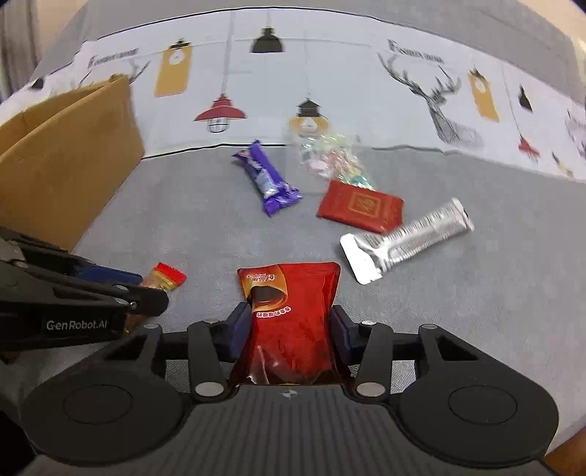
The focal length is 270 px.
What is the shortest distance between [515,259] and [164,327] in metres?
0.326

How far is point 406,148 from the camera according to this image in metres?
0.358

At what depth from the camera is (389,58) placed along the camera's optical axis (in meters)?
0.397

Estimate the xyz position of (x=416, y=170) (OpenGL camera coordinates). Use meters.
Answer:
(0.161, 0.100, -0.319)

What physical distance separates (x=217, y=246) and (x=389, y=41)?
502 mm

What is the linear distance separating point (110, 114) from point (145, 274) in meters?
0.219

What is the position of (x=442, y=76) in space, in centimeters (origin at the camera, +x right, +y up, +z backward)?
(29.9, 34.1, -40.4)

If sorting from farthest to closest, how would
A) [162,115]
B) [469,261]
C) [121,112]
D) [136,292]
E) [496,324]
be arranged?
[162,115], [121,112], [469,261], [496,324], [136,292]

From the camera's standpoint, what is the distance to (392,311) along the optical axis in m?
0.182

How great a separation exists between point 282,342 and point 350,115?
371mm

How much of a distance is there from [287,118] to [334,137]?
79 mm

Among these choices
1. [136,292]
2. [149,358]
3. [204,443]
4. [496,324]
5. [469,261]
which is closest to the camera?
[204,443]

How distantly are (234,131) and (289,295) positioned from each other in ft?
1.000

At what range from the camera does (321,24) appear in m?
0.384

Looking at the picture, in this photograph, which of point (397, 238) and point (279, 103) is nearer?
point (397, 238)

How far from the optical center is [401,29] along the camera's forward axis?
0.392 meters

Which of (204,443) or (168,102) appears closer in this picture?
(204,443)

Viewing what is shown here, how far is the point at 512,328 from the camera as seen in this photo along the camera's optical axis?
162 millimetres

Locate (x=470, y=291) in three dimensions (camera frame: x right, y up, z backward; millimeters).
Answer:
(149, -36, -191)

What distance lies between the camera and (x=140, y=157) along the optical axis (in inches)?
13.80

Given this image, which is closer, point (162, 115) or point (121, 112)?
point (121, 112)

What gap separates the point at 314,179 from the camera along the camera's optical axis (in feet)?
0.957

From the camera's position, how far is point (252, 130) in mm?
370
